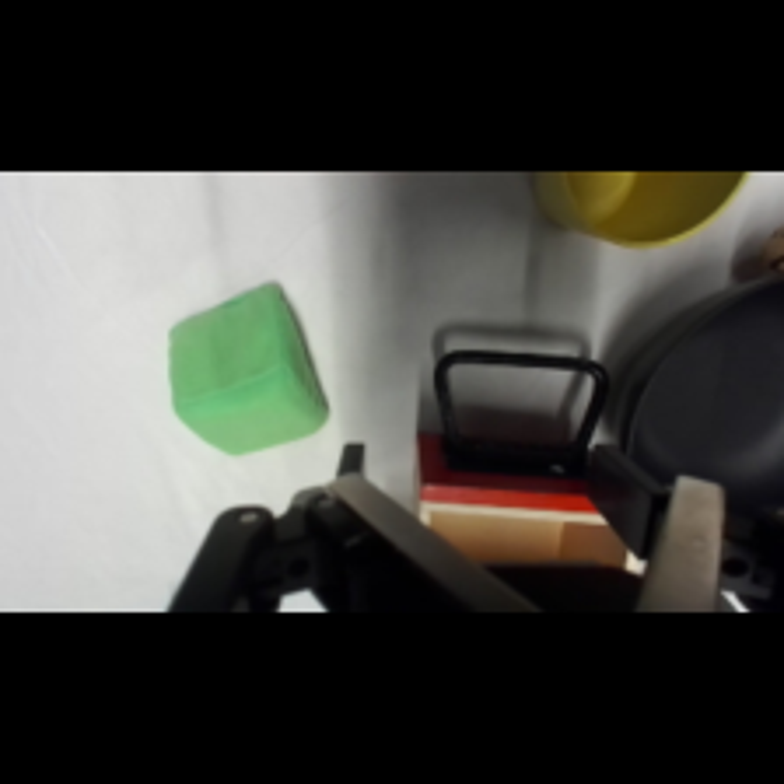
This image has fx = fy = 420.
1. Where along the depth axis is the green cube, counting from the camera?
[A] 117 millimetres
[B] 248 millimetres
B
2. Any idea how wide the green cube is?
[A] 40 millimetres
[B] 87 millimetres
B
3. For this image, determine the depth of the handle.
[A] 171 millimetres
[B] 294 millimetres
B
4. Checking: how far is the yellow cup from my camera right now?
[A] 137 millimetres
[B] 241 millimetres
B
